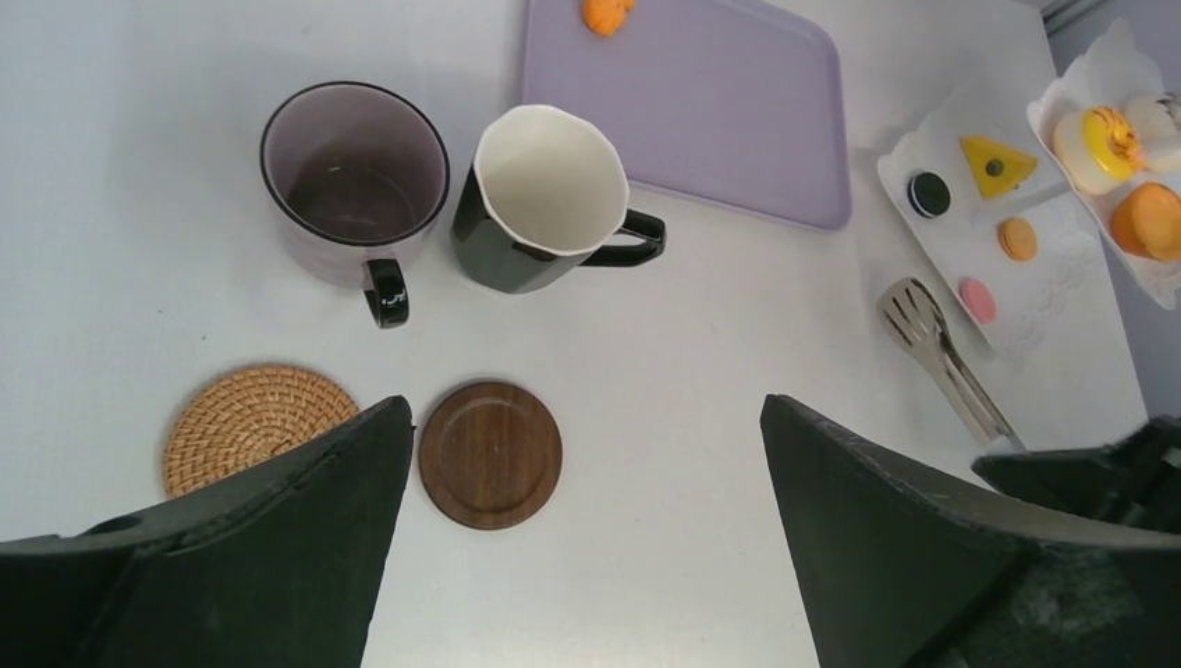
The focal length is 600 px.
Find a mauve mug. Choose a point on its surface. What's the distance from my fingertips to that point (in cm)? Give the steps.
Where the fingertips would meet: pixel (587, 408), depth ~ 14.9 cm
Mauve mug: pixel (354, 152), depth ~ 35.3 cm
Ahead = object depth - fingertip depth = 35.3 - 14.9 = 20.4 cm
Right of the fingertips ~ -14.0 cm
Down from the fingertips ~ -12.7 cm
Straight-line distance = sqrt(ahead**2 + right**2 + down**2) = sqrt(20.4**2 + (-14.0)**2 + (-12.7)**2) = 27.8 cm
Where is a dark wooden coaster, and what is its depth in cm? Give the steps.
Location: (489, 451)
Edge pixels: (490, 382), (490, 529)
Apparent size = 529 - 382 = 147 px
Physical size ~ 9.0 cm
Depth = focal length * physical size / apparent size = 600 * 9.0 / 147 = 36.7 cm
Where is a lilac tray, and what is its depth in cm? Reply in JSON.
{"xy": [706, 89], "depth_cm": 50.8}
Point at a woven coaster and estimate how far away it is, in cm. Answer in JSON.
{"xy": [268, 407], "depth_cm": 32.8}
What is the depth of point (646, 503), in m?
0.408
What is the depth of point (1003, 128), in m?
0.664
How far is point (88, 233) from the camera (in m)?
0.316
